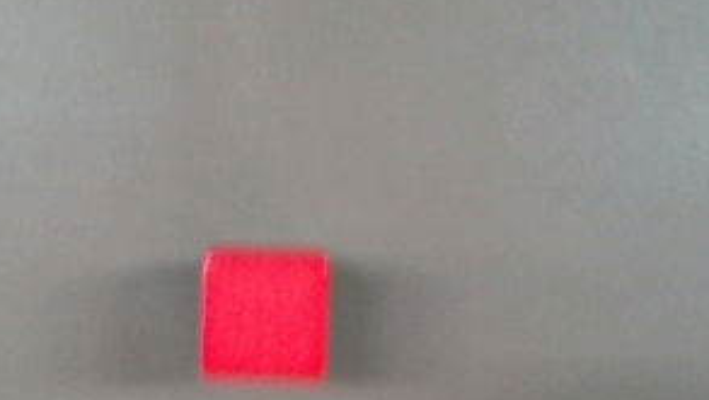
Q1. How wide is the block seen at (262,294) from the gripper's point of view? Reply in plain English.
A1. Side to side, the width of the block seen at (262,294) is about 5.3 cm.

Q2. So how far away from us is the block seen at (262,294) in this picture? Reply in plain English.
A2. The picture puts the block seen at (262,294) at a depth of 39.7 cm.

